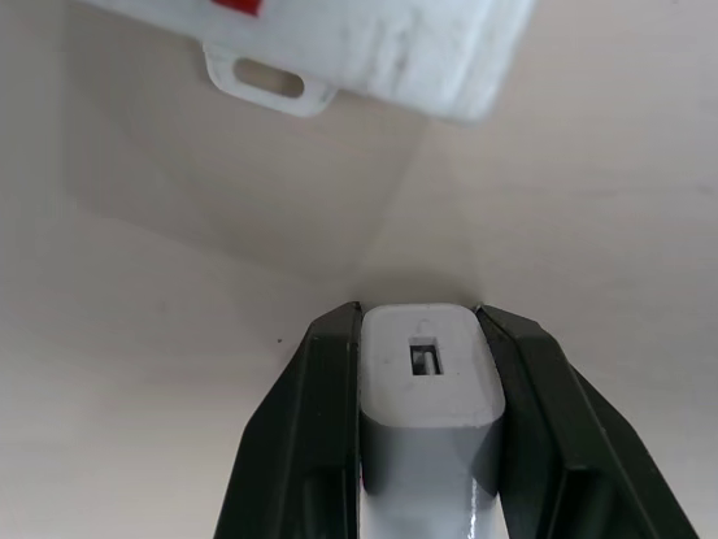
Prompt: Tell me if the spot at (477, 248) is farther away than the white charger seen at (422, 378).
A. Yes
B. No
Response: A.

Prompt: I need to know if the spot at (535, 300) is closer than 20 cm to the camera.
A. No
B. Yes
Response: B.

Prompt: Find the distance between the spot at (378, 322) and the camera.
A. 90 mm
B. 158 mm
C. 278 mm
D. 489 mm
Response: A.

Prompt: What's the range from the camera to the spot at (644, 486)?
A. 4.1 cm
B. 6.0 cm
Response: B.

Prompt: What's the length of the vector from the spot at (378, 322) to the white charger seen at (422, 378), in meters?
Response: 0.015 m.

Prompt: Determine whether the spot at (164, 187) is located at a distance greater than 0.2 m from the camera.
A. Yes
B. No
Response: B.

